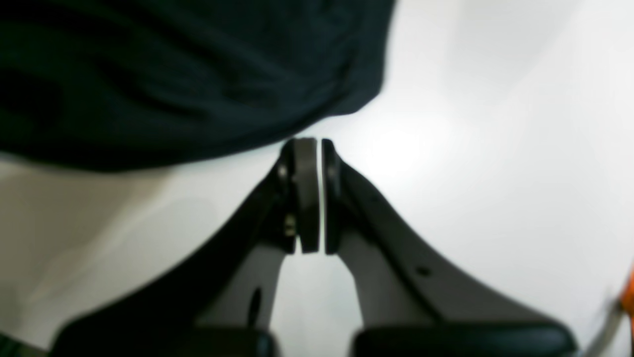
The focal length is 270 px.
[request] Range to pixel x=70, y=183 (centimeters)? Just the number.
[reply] 14.5
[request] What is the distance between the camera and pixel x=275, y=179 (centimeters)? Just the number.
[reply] 9.0
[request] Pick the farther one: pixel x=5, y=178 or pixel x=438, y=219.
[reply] pixel x=438, y=219
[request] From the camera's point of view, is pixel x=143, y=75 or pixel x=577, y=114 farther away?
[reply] pixel x=577, y=114
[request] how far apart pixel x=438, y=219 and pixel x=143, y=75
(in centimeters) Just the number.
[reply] 24.4
